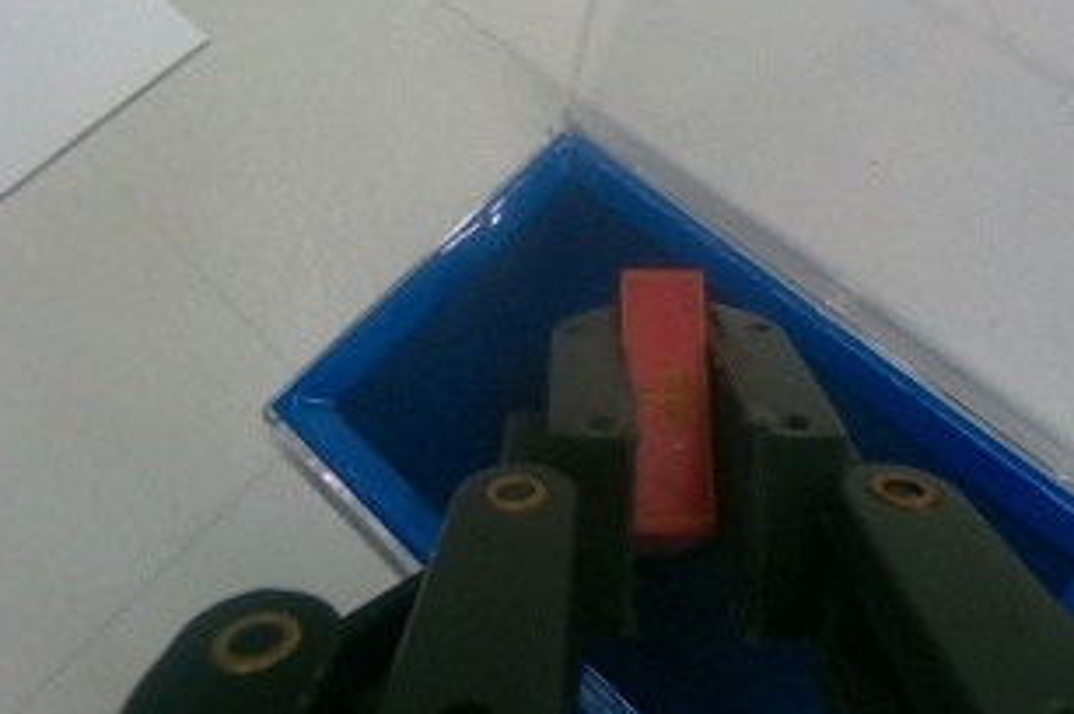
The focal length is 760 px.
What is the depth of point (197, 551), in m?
0.150
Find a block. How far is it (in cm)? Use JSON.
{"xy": [666, 400], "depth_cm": 9.5}
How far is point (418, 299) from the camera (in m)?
0.148
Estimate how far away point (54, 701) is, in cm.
14.2
